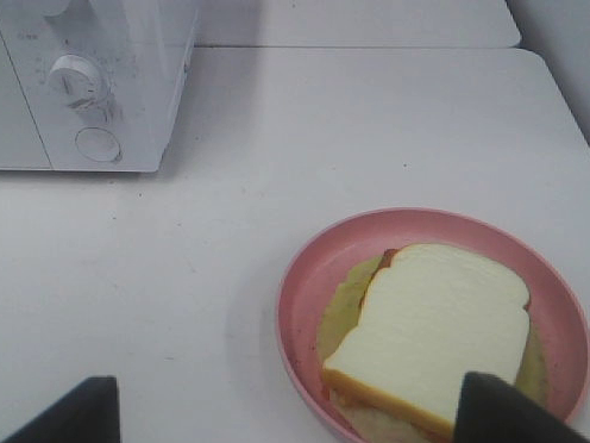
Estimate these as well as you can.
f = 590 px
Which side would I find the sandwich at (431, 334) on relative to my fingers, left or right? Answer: My answer: right.
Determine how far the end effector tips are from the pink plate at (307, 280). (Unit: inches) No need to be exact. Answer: 13 in from the fingertips.
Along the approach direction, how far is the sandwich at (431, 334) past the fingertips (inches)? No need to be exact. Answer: 9 in forward.
